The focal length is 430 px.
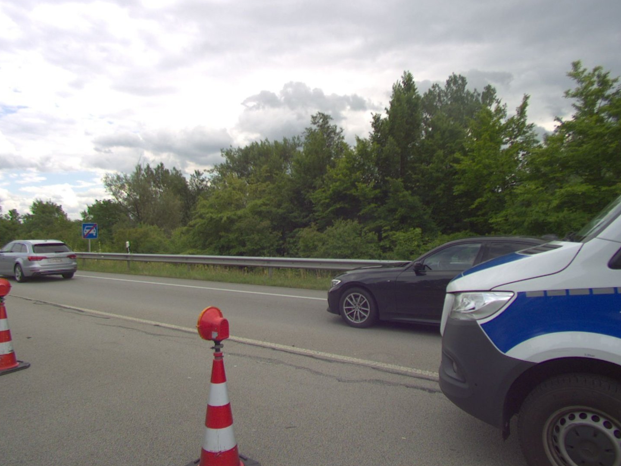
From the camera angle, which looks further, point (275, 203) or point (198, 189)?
point (198, 189)

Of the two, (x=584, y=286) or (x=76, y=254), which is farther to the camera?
(x=76, y=254)

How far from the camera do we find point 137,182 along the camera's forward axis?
50.4 meters

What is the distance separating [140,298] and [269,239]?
911cm

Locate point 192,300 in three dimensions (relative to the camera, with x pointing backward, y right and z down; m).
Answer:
(-9.98, -2.79, 1.55)

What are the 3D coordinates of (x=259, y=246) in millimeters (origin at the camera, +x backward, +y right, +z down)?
(-18693, -2258, 590)

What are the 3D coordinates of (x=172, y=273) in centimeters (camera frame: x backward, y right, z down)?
(-1567, -513, 145)

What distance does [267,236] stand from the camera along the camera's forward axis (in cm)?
1952

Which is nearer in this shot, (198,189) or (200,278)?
(200,278)

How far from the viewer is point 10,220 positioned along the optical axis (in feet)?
228

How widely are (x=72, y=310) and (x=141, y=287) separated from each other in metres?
4.07

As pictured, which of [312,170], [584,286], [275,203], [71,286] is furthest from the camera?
[275,203]

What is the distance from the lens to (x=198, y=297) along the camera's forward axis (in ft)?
34.5

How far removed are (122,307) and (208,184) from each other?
61.1 m

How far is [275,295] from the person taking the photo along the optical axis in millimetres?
10535

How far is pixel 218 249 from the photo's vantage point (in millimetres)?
20257

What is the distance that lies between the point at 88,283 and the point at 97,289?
2320 mm

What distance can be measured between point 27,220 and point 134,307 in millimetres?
59174

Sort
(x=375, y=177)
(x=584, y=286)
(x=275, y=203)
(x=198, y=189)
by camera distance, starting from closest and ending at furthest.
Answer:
(x=584, y=286), (x=375, y=177), (x=275, y=203), (x=198, y=189)

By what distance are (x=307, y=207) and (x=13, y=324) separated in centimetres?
1613

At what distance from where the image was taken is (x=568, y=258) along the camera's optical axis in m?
2.44

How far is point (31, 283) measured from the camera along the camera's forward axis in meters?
13.7

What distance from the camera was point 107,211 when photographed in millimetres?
48970
